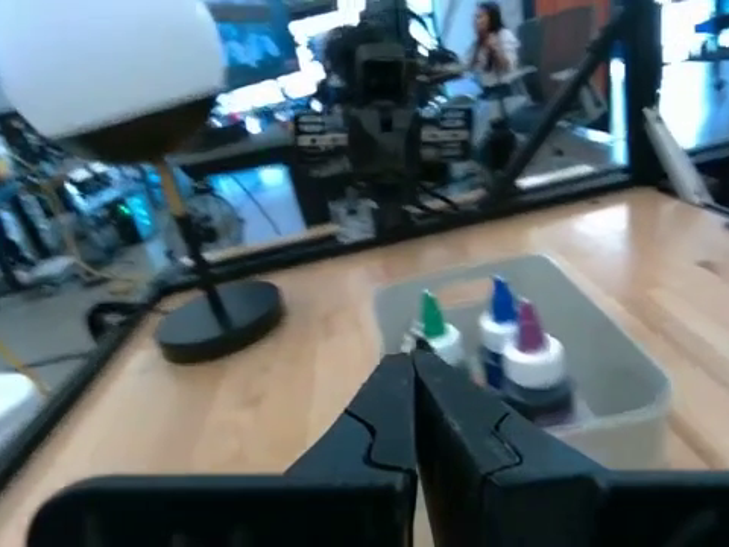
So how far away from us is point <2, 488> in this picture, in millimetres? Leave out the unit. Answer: 401
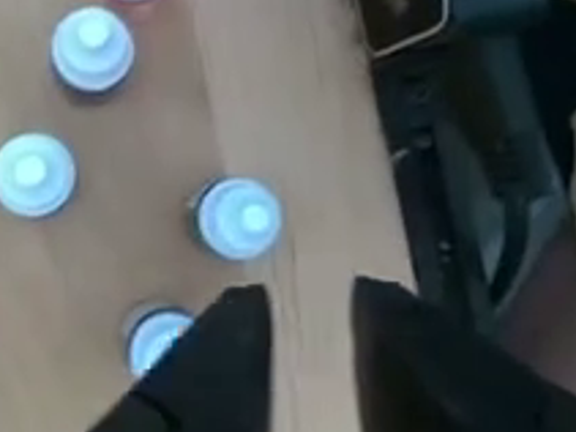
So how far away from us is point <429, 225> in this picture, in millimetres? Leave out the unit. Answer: 243
